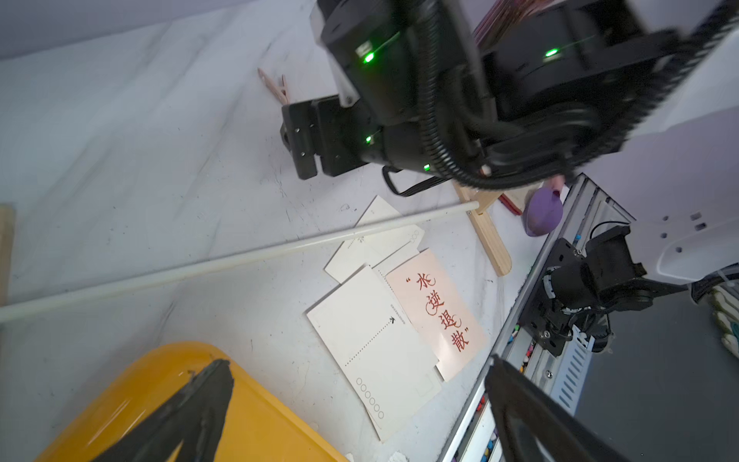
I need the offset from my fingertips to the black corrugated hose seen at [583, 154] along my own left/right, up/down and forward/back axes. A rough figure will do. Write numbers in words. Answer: Right: five inches / up: two inches / forward: three inches.
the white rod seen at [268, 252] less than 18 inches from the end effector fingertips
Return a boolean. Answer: True
